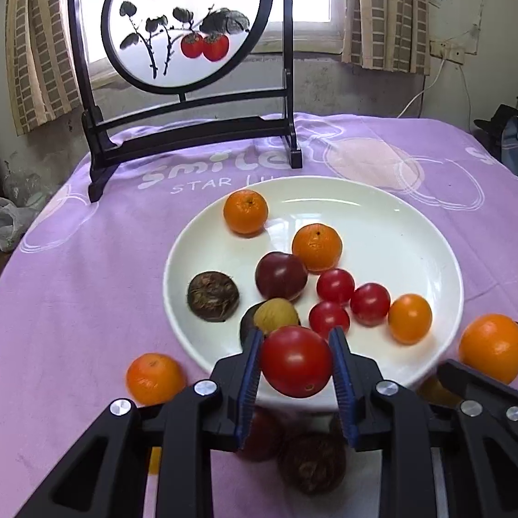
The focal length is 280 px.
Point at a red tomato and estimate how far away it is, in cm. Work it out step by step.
Location: (296, 361)
Edges: (285, 395), (307, 328)
Size in pixels = sqrt((307 - 285)^2 + (395 - 328)^2) = 71 px
Real size: about 2.8 cm
Distance = focal length * real size / size in pixels = 280 * 2.8 / 71 = 11.0 cm
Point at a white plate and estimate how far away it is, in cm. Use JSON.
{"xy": [414, 239], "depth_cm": 27.2}
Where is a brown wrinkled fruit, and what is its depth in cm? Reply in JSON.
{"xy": [313, 464], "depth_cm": 13.3}
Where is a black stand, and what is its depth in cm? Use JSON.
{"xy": [189, 143], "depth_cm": 41.9}
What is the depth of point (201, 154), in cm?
43.9
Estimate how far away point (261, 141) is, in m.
0.462
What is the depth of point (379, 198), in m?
0.299
